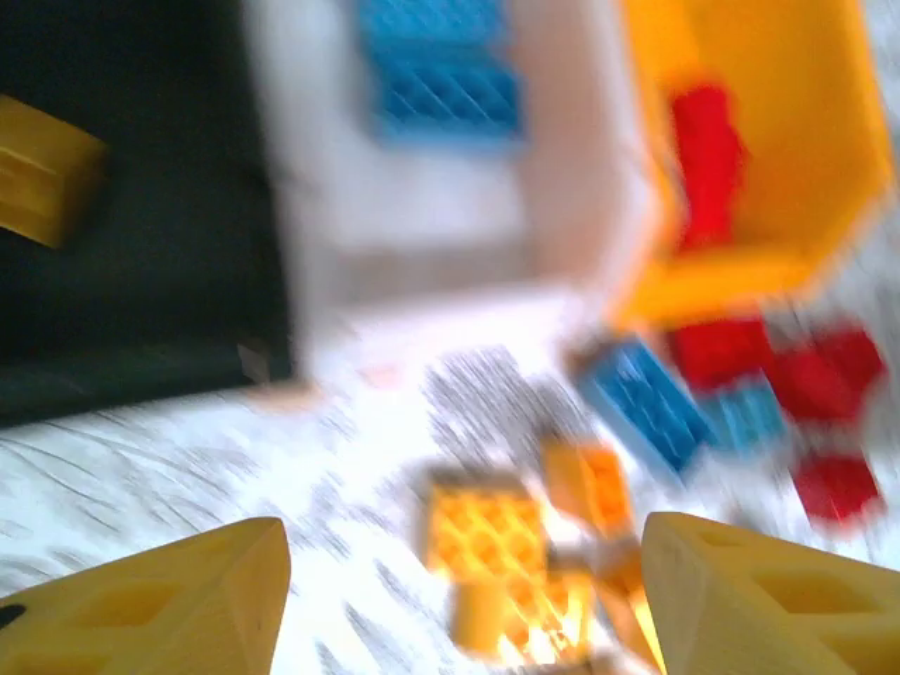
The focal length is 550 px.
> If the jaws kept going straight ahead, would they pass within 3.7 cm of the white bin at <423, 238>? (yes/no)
yes
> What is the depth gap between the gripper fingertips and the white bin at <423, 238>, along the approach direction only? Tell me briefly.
16.5 cm along the approach axis.
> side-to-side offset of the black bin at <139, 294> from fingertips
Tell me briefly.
Approximately 12.0 cm to the left.
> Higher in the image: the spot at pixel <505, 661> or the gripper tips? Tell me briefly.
The gripper tips are higher in the image.
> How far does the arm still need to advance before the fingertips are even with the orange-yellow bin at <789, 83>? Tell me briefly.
Close to 20.9 cm.
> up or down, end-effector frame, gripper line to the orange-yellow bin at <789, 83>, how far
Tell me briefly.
The orange-yellow bin at <789, 83> is 6.8 cm up.
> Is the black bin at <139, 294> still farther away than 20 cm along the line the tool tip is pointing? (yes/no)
no
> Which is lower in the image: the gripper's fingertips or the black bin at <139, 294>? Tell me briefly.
The gripper's fingertips are lower in the image.
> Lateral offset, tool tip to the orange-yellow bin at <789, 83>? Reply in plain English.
15.3 cm to the right to line up with the orange-yellow bin at <789, 83>.
